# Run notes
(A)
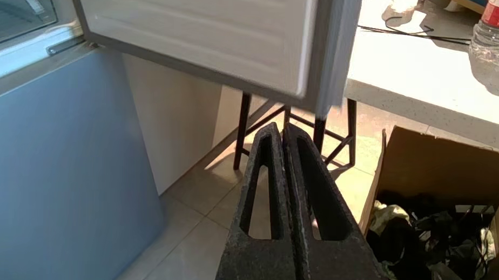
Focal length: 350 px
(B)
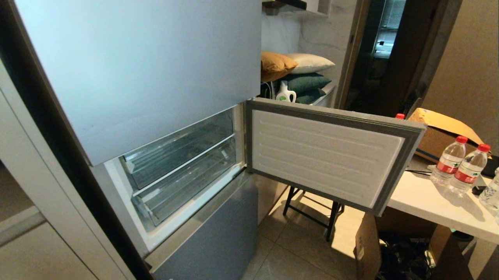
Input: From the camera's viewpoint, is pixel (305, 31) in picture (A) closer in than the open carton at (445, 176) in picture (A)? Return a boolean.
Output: True
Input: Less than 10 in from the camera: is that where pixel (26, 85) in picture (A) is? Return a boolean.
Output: False
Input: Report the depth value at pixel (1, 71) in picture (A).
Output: The scene depth at pixel (1, 71) in picture (A) is 28.2 in.
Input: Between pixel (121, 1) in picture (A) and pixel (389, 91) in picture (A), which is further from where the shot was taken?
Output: Of pixel (389, 91) in picture (A) and pixel (121, 1) in picture (A), the one sitting further away is pixel (121, 1) in picture (A).
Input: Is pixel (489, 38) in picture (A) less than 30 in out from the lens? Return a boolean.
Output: True
